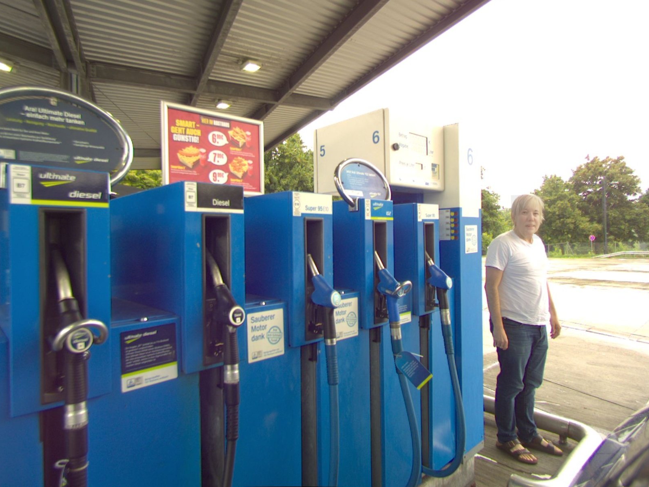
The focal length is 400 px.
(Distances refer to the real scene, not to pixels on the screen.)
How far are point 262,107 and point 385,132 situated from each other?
599 mm

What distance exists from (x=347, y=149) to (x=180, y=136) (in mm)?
909

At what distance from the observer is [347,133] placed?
217 cm

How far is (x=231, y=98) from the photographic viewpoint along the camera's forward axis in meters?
1.53

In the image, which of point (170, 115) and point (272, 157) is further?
point (272, 157)

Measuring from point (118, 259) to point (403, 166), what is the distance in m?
1.58

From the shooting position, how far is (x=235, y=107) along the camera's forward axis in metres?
1.36

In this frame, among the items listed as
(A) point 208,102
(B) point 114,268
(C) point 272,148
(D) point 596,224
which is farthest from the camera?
(D) point 596,224

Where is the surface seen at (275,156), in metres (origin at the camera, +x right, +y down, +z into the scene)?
(-0.20, -0.33, 1.59)

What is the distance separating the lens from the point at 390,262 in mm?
27679

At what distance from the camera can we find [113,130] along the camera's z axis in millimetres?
969

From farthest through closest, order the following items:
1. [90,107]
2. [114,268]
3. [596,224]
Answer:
[596,224], [114,268], [90,107]

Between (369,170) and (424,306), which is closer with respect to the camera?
(369,170)

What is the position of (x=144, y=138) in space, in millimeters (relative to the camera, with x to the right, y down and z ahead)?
(-502, -282, 1084)

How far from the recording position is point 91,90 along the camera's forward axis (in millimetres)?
959

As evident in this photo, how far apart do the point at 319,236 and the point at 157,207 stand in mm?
25460

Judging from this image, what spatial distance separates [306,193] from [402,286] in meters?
11.7

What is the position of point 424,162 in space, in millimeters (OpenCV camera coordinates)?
(448, -350, 1847)

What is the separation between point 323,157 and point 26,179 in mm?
1444

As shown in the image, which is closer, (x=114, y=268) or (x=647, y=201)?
(x=114, y=268)

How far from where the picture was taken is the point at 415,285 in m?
13.5

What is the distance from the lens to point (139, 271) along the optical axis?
2.30m

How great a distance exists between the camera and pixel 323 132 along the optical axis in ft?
7.27
